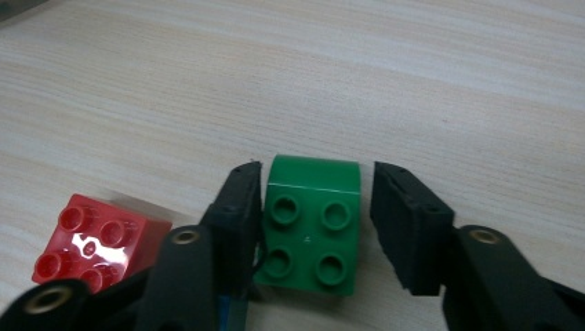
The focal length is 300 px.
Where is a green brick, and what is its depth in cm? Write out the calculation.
Pixel: (313, 224)
Edge pixels: (303, 289), (319, 159)
Span in the image = sqrt((319 - 303)**2 + (289 - 159)**2) = 131 px
Physical span ~ 3.8 cm
Depth = focal length * physical span / span in the image = 300 * 3.8 / 131 = 8.7 cm
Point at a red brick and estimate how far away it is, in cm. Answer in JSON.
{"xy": [93, 242], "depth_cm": 10.3}
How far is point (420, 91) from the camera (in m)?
0.13
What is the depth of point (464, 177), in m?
0.12
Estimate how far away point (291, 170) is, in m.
0.09
